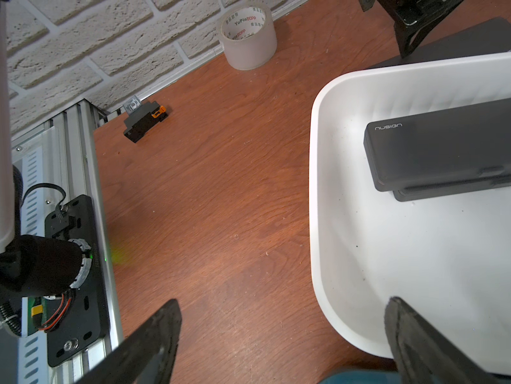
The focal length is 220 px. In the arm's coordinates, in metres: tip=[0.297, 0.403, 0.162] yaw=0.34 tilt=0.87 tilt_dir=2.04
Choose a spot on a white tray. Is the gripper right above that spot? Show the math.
White tray: at (490, 259)
Going straight down, the gripper lands at: (307, 297)
Offset right in the image ≈ 0.181 m
Offset up in the image ≈ 0.035 m
Image right, in the arm's axes = (cos(yaw), sin(yaw)) = (cos(0.34), sin(0.34)) = (0.943, 0.333)
Image up, in the arm's axes = (-sin(yaw), cos(yaw)) = (-0.333, 0.943)
Move = offset right · image right + offset up · image up = 0.181 · (0.943, 0.333) + 0.035 · (-0.333, 0.943) = (0.159, 0.093) m
Target = tip + move = (0.297, 0.403) + (0.159, 0.093) = (0.456, 0.496) m
Length of the move = √(0.159² + 0.093²) = 0.184 m
Lined up (within 0.02 m)? 0.184 ≥ 0.02, so no
